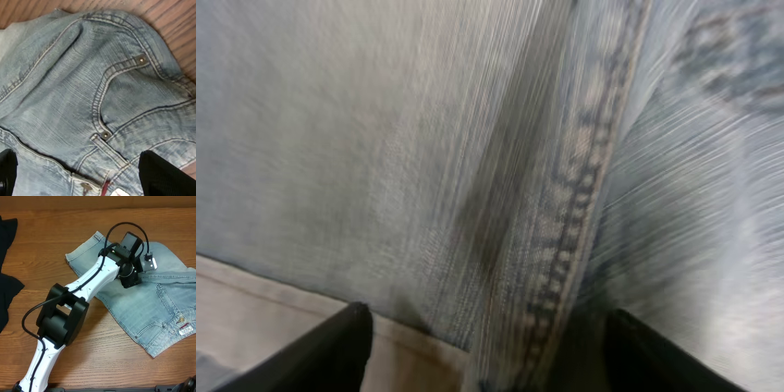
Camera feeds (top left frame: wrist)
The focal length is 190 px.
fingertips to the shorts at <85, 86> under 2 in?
No
